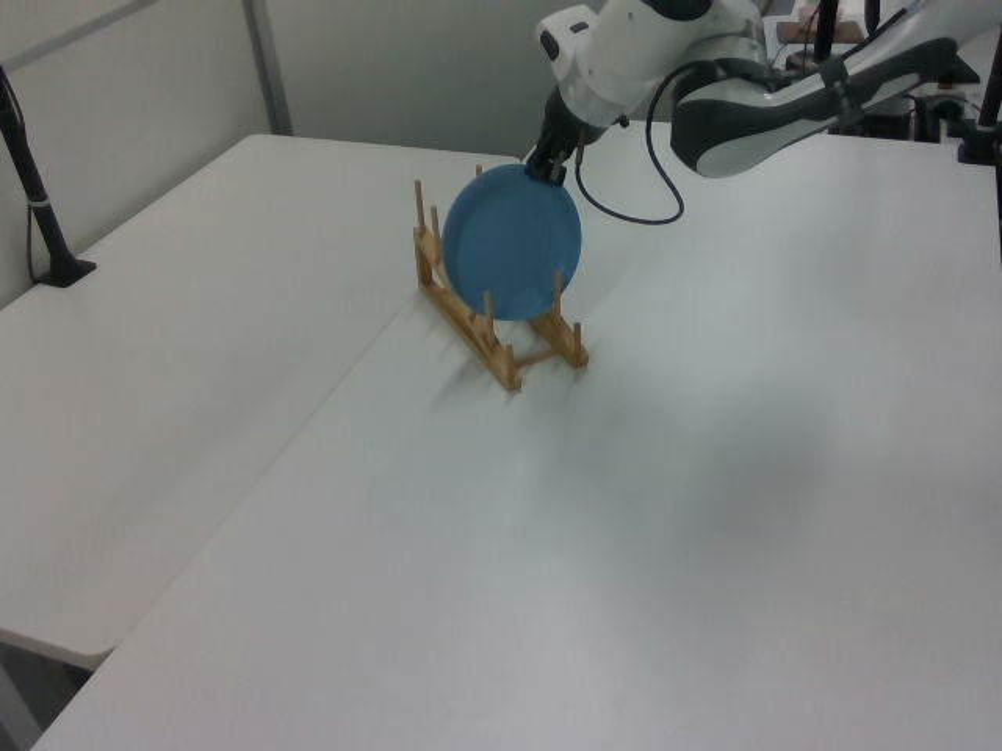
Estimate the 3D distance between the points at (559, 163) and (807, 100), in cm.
30.1
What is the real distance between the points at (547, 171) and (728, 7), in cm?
27.0
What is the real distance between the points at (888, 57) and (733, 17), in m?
0.150
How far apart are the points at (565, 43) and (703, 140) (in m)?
0.190
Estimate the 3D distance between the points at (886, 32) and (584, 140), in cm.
33.0
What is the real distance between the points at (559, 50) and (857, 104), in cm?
30.3
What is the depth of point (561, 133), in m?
1.056
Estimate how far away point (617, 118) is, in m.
1.005
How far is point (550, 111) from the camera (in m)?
1.053
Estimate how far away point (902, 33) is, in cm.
83.5
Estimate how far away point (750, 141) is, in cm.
90.4
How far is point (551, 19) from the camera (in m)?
1.002
